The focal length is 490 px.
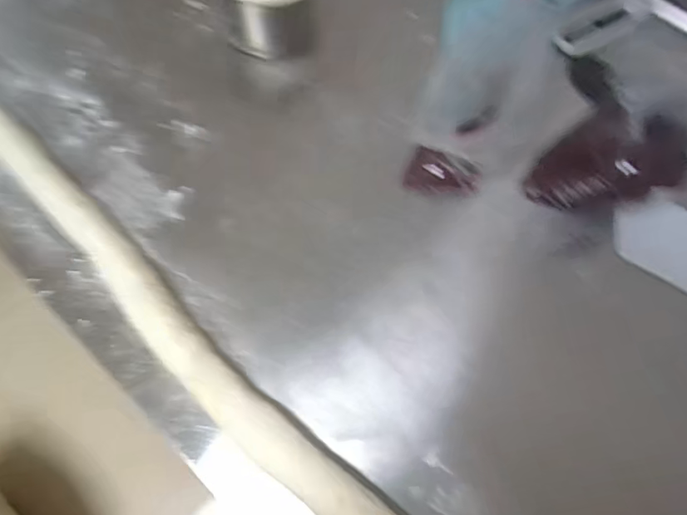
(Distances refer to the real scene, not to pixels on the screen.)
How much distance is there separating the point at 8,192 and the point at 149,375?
0.33m

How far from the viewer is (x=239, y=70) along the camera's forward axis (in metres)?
0.83

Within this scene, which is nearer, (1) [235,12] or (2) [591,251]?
(2) [591,251]

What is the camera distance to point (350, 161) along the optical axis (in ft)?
2.48

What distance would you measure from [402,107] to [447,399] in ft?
1.36

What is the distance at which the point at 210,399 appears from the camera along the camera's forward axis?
0.57 meters

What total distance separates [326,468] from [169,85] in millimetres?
645

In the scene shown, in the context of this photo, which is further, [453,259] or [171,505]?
[171,505]

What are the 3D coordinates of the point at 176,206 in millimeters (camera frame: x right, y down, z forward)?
(-237, -73, 697)

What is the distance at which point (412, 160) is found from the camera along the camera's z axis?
2.359ft

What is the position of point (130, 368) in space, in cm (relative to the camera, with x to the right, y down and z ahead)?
(-26.5, 13.8, 61.1)

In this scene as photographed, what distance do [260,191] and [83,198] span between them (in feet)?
0.79

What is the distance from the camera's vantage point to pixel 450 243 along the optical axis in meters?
0.72

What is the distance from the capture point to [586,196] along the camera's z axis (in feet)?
2.19

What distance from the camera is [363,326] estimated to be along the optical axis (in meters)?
0.66

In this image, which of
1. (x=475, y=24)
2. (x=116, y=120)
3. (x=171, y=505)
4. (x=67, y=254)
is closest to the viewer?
(x=475, y=24)

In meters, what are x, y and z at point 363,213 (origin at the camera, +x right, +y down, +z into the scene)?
(0.029, -0.064, 0.725)

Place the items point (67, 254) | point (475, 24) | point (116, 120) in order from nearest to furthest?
point (475, 24) → point (67, 254) → point (116, 120)

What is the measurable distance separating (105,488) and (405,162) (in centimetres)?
113.4

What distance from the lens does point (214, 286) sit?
0.66 m

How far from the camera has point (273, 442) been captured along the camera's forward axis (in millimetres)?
554

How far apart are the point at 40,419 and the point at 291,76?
1142 millimetres

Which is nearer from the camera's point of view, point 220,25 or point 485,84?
point 485,84
